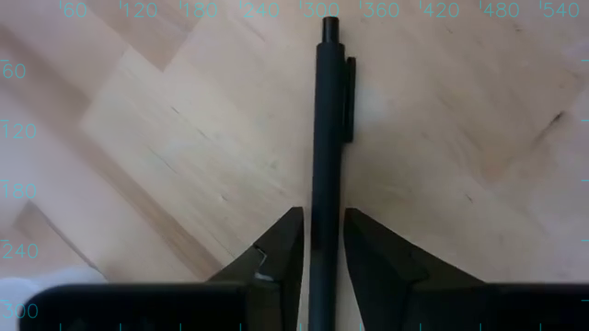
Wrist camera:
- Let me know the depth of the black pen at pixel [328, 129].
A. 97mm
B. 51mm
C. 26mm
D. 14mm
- A
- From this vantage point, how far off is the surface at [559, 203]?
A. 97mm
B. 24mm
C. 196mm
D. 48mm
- A
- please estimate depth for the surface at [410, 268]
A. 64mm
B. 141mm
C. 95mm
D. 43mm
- A
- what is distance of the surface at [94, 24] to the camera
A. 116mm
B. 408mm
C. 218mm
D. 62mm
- A
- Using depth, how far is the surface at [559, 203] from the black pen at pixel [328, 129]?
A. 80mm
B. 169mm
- A
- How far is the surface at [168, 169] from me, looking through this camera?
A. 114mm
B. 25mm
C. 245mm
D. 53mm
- A
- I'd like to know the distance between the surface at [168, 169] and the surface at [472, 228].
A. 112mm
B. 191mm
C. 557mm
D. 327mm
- A
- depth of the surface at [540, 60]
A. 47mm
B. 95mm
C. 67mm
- B
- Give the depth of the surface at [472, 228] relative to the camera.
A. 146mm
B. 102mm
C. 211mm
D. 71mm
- B
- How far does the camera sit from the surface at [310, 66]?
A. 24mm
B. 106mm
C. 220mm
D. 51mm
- B
